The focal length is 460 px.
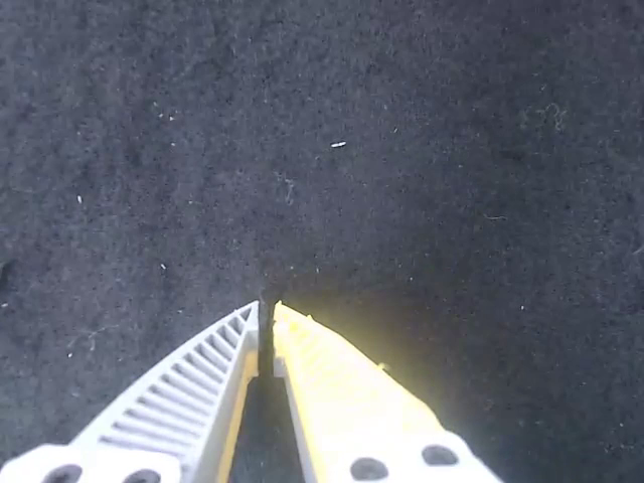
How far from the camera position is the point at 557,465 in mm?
139

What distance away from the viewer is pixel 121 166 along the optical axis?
0.137m

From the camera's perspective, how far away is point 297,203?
141mm

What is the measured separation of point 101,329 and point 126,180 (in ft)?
0.145

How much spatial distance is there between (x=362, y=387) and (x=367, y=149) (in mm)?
78

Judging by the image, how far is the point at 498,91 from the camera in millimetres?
148

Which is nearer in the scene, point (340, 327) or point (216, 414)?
point (216, 414)

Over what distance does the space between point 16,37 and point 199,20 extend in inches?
2.17

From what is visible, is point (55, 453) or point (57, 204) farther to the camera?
point (57, 204)

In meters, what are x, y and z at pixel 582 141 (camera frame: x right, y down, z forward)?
(0.087, -0.030, 0.148)

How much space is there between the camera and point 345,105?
144 millimetres

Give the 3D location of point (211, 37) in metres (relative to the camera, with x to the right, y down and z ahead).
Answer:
(-0.031, -0.061, 0.143)

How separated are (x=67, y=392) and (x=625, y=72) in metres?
0.201

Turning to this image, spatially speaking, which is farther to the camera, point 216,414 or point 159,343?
point 159,343

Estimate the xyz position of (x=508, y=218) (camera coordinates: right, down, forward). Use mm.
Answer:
(62, -5, 144)

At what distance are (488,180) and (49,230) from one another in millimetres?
134

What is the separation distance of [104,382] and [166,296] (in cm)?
3.1

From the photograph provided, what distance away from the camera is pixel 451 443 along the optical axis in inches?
2.98

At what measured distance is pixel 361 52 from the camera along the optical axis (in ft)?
0.477

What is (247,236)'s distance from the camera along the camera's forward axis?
0.139 meters

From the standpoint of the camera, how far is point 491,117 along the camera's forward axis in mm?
147
